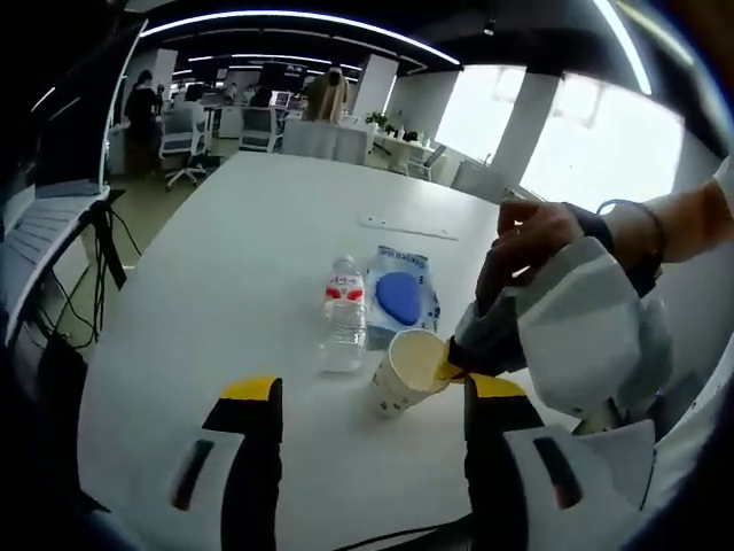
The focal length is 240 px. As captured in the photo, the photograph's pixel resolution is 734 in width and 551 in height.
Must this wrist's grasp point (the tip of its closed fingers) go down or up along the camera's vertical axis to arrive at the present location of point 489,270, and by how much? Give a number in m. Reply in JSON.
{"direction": "up", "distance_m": 0.052}

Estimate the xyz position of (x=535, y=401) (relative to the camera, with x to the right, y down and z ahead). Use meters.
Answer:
(0.257, 0.203, 0.280)

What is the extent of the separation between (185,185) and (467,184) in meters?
3.14

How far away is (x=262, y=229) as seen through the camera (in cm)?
43.5

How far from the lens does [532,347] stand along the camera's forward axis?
0.305 ft

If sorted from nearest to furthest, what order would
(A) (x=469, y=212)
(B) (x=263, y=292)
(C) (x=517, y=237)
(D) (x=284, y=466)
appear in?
(C) (x=517, y=237)
(D) (x=284, y=466)
(B) (x=263, y=292)
(A) (x=469, y=212)

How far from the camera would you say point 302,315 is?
30.7 cm

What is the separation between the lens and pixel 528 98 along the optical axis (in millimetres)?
2040

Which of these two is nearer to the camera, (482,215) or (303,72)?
(482,215)

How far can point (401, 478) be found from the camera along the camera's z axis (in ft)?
0.57

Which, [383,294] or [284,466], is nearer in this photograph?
[284,466]

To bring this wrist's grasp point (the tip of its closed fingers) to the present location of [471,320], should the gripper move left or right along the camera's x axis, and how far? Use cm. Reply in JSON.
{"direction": "right", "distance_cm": 7.1}

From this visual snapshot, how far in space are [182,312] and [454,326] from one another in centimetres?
40.6

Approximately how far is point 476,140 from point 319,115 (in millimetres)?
2429

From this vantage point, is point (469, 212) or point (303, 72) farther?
point (303, 72)

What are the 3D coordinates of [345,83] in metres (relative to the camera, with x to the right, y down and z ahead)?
(-0.310, -2.113, 2.062)

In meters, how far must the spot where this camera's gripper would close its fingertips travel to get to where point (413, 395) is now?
0.09

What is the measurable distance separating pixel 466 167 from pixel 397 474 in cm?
247.8

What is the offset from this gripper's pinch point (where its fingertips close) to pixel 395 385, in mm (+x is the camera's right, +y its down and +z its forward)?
(21, 47, 70)

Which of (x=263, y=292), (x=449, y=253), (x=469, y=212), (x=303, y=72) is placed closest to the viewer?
(x=263, y=292)

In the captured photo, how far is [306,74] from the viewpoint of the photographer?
7.605 feet

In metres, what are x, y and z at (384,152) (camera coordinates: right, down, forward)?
(0.255, -2.770, 5.035)

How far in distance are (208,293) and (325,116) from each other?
102.57 inches

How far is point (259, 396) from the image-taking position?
0.247 feet

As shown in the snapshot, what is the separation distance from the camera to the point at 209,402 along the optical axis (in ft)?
0.57

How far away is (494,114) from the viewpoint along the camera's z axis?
8.866ft

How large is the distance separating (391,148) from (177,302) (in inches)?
205.88
